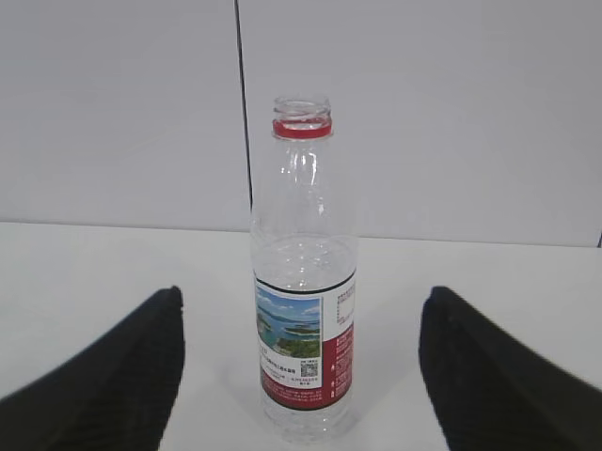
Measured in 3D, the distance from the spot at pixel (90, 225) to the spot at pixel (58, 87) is 0.173 metres.
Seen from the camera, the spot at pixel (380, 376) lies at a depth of 0.357 metres.
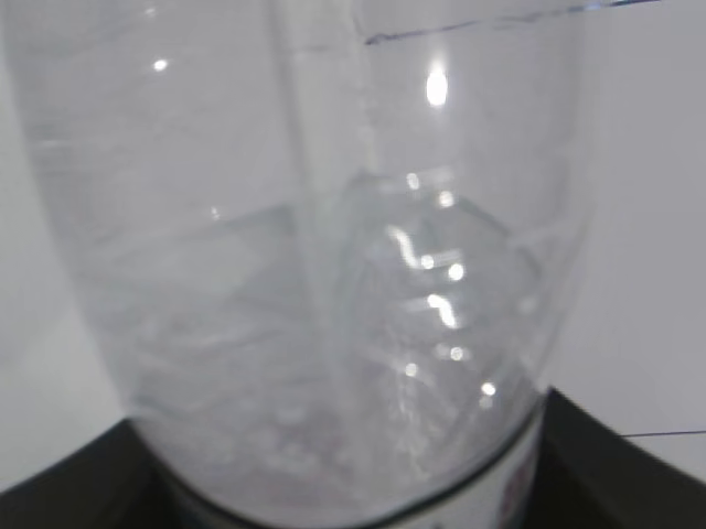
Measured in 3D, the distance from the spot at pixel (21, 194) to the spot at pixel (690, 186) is 0.395 metres.
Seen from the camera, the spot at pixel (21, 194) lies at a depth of 0.325 metres.
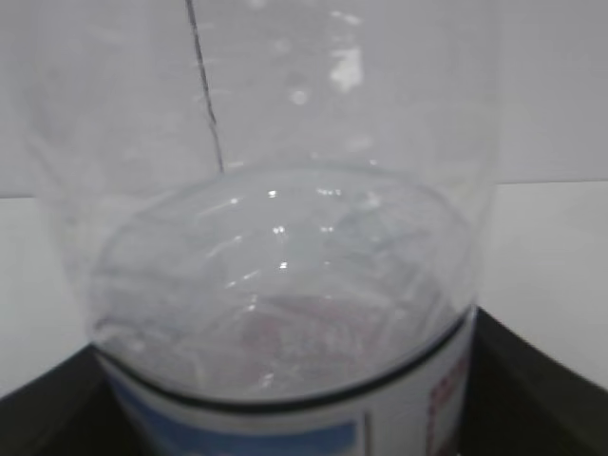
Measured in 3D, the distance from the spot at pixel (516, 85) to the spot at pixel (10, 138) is 0.362 metres.
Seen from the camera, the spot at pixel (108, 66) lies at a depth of 0.321 metres.
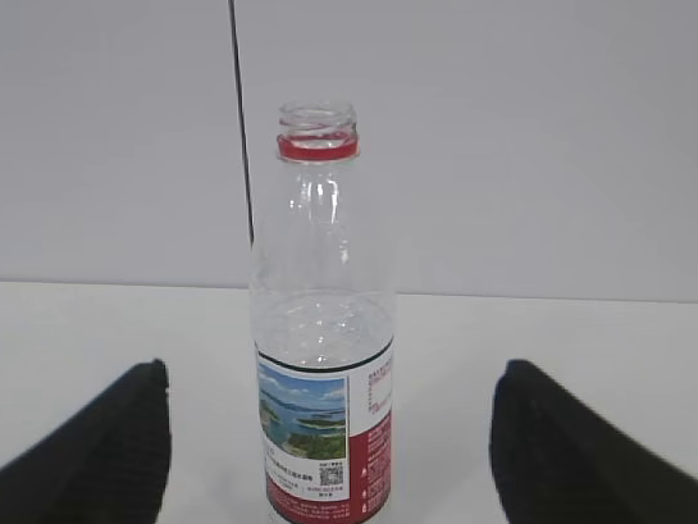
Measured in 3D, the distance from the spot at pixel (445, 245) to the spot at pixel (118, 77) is 0.291 metres.
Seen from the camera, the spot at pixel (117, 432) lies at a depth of 0.089 metres.
